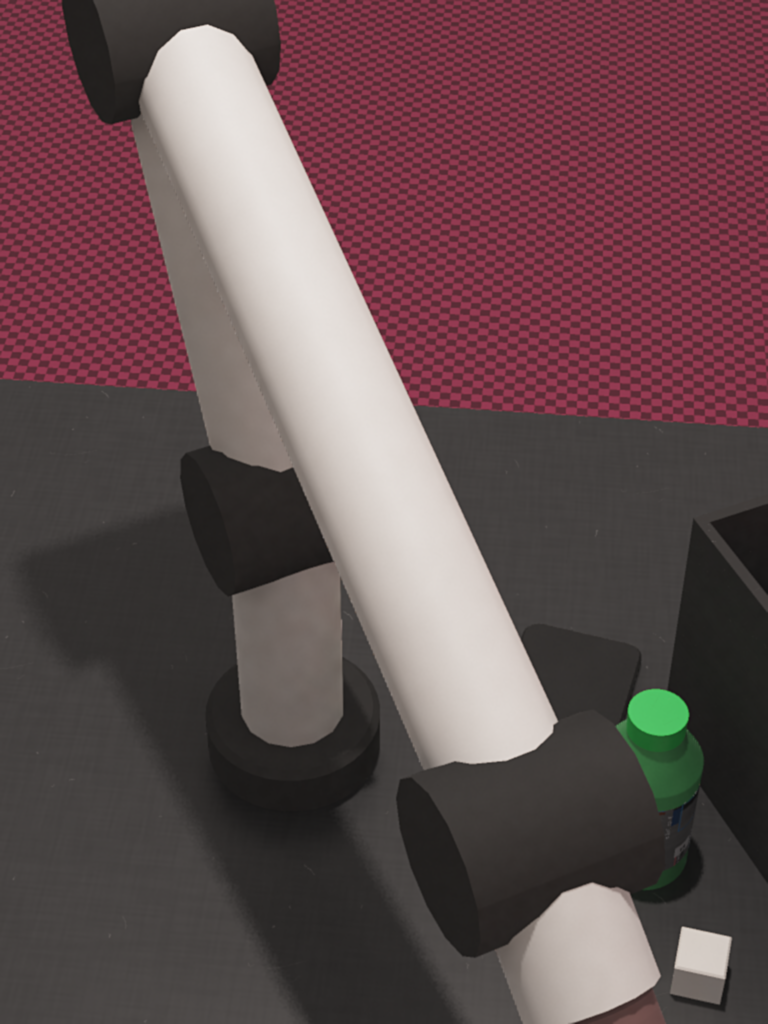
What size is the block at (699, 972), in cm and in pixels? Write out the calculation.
Physical size ≈ 3.4 cm
Edges: (694, 998), (707, 932)
Size in pixels = sqrt((707 - 694)^2 + (998 - 932)^2) = 67 px
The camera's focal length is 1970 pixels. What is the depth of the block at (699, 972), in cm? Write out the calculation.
Depth = focal length * physical size / size in pixels = 1970 * 3.4 / 67 = 100.0 cm
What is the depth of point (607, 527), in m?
1.247
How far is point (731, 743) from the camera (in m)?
1.044
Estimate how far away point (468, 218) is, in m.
2.912
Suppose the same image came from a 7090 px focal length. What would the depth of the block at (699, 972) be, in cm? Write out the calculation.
Depth = focal length * physical size / size in pixels = 7090 * 3.4 / 67 = 359.8 cm
